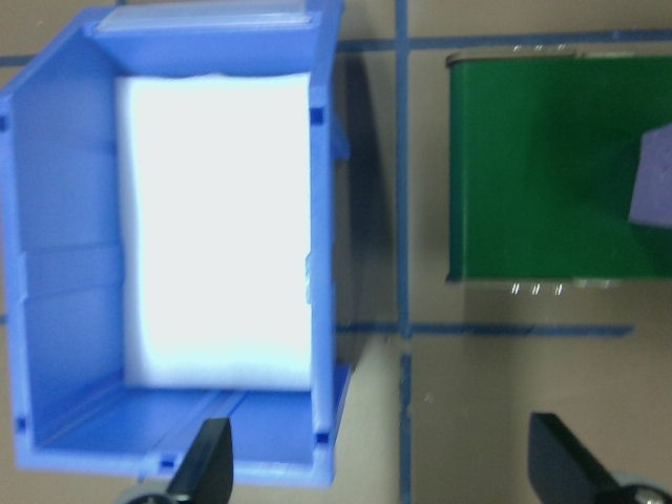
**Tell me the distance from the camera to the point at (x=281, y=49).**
Estimated at 0.350 m.

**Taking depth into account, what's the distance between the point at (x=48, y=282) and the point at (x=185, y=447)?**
Approximately 0.138 m.

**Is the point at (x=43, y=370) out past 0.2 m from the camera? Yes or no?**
Yes.

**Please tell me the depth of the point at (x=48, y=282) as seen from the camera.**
0.314 m from the camera.

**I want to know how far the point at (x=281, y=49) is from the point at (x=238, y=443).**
About 0.272 m.

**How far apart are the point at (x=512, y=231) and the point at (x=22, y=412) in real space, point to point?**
That's roughly 0.331 m.

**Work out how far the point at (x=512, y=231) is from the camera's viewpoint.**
Estimated at 0.323 m.

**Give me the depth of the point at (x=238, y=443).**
0.310 m, roughly.

